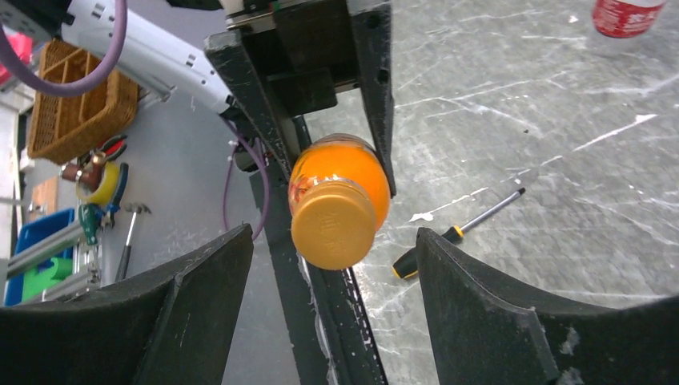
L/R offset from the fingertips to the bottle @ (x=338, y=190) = Right by 2 millimetres
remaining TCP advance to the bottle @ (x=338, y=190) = 20 millimetres
